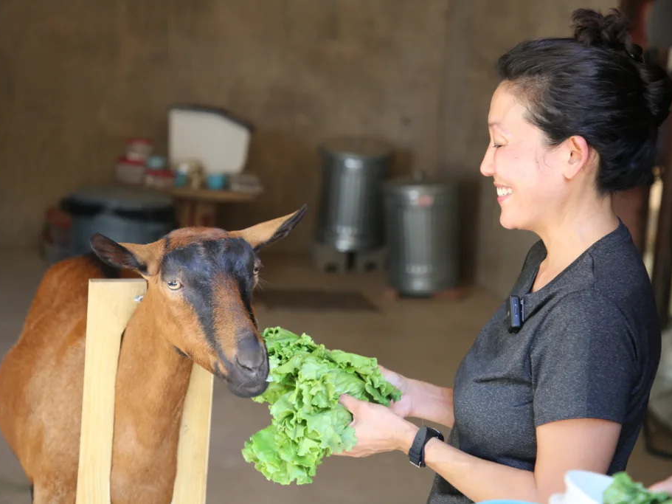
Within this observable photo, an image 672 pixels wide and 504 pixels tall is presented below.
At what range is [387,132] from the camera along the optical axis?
345 inches

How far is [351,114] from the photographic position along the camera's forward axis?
865 centimetres

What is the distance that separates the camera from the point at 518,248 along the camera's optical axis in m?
7.15

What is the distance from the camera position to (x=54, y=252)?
6871 millimetres

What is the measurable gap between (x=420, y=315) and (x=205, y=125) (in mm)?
2532

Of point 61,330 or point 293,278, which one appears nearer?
point 61,330

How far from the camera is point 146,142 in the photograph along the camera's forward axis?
766cm

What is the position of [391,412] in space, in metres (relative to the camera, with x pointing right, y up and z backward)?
(0.12, -0.36, -1.85)

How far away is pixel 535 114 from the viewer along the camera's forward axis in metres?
1.72

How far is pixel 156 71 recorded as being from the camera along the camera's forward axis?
26.8 feet

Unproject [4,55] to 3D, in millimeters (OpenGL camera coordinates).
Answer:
(-3160, 1872, -7894)

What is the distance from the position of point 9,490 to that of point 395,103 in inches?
235

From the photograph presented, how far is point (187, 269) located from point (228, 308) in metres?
0.14

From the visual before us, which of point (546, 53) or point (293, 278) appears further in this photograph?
point (293, 278)

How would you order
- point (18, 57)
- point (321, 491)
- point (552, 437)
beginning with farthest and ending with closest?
1. point (18, 57)
2. point (321, 491)
3. point (552, 437)

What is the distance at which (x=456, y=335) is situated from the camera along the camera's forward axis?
6.49 m

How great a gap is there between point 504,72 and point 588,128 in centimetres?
24

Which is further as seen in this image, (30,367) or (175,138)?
(175,138)

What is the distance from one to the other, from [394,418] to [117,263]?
79 centimetres

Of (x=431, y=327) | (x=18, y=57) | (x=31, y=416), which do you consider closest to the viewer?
(x=31, y=416)

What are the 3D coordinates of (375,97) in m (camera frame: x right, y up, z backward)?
(0.41, 1.60, -8.67)

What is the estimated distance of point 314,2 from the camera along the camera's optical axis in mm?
8365

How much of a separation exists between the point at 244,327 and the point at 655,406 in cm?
345
